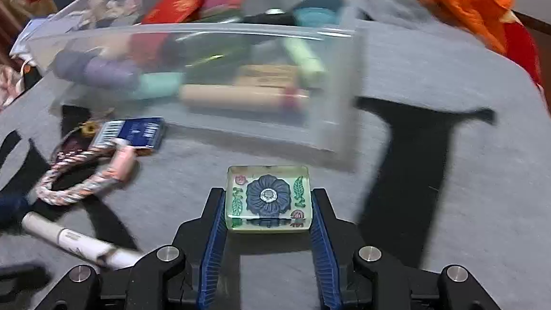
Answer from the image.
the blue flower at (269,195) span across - 18 mm
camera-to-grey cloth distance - 113 mm
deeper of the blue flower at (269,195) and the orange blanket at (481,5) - the orange blanket
